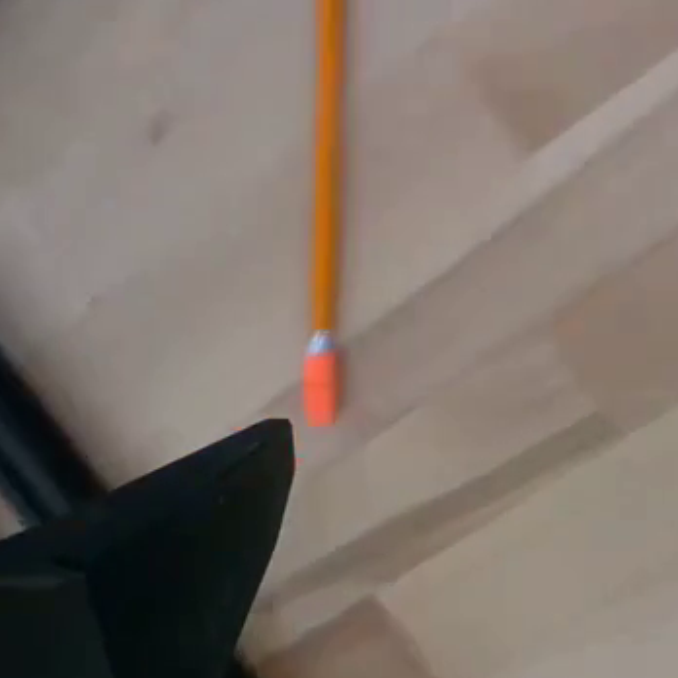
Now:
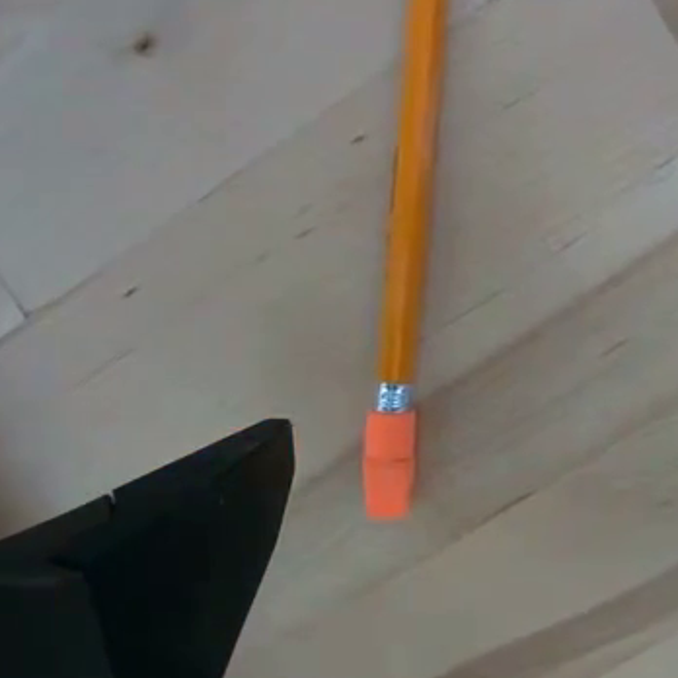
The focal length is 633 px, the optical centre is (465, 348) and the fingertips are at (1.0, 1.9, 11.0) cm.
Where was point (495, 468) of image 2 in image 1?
[391, 389]
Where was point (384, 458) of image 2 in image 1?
[317, 383]
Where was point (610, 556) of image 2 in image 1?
[473, 448]
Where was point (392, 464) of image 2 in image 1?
[322, 387]
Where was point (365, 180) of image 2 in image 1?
[296, 200]
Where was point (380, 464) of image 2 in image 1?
[315, 387]
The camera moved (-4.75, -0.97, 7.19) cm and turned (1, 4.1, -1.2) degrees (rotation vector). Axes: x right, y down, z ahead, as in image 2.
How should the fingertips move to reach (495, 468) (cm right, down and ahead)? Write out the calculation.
Match in image 1: (391, 389)
Lens distortion: small
Corrected for the turn = (391, 389) rotated by (-1, -4.1, 1.2) degrees = (344, 399)
Shift in x = 344 - 495 = -151 px
Pixels from centre = 344 - 465 = -121 px
Depth = (focal length * move right - pixels from centre * move ahead) / shift = (633 * (-4.75) - (-121) * 7.19) / (-151) = (-3006.75 - (-869.99)) / (-151) = -2136.76 / (-151) = 14.2 cm
Right of the camera = (x - centre x) * depth / focal length = (495 - 465) * 14.2 / 633 = 0.7 cm
Down from the camera = (y - centre y) * depth / focal length = (468 - 348) * 14.2 / 633 = 2.7 cm
From the fingertips = (right, down, depth) - fingertips = (0.7, 2.7, 14.2) - (1.0, 1.9, 11.0) = (-0.3, 0.8, 3.2) cm
Between the fingers? no
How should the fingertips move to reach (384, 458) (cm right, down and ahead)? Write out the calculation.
Match in image 1: (317, 383)
Lens distortion: small
Corrected for the turn = (317, 383) rotated by (-1, -4.1, 1.2) degrees = (267, 391)
Shift in x = 267 - 384 = -117 px
Pixels from centre = 267 - 465 = -198 px
Depth = (focal length * move right - pixels from centre * move ahead) / shift = (633 * (-4.75) - (-198) * 7.19) / (-117) = (-3006.75 - (-1423.62)) / (-117) = -1583.13 / (-117) = 13.5 cm
Right of the camera = (x - centre x) * depth / focal length = (384 - 465) * 13.5 / 633 = -1.7 cm
Down from the camera = (y - centre y) * depth / focal length = (458 - 348) * 13.5 / 633 = 2.3 cm
From the fingertips = (right, down, depth) - fingertips = (-1.7, 2.3, 13.5) - (1.0, 1.9, 11.0) = (-2.7, 0.4, 2.5) cm
Between the fingers? no
